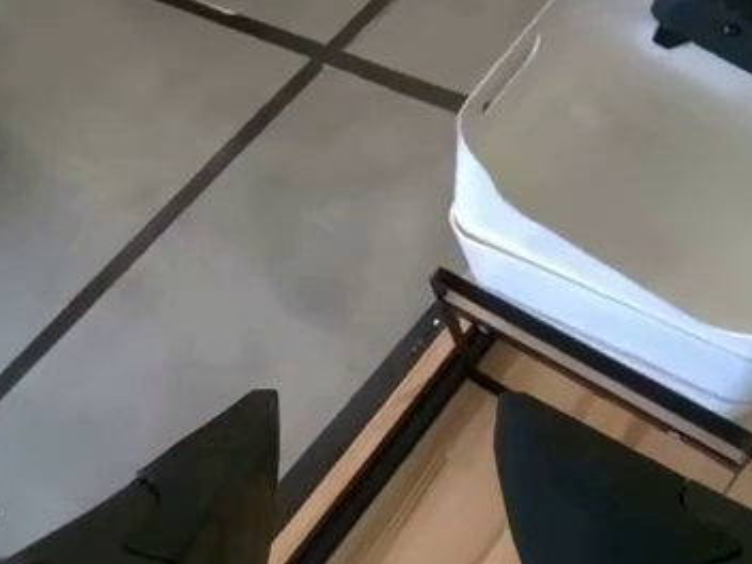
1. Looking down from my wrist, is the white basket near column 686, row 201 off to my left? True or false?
false
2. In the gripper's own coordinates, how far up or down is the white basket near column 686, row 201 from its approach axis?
2.8 centimetres down
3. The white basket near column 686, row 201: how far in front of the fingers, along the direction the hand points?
32.1 centimetres
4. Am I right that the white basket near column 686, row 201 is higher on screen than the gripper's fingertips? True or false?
true
